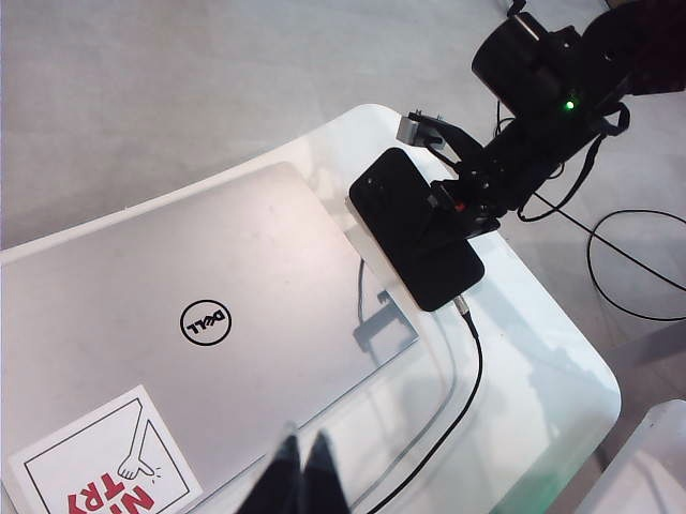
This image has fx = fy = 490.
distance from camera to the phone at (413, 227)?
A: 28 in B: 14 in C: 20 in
C
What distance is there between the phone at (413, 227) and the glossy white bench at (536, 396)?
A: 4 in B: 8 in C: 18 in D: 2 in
B
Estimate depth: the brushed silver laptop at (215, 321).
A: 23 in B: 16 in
B
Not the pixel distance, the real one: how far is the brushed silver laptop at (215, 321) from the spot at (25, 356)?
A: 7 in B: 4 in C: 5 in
C
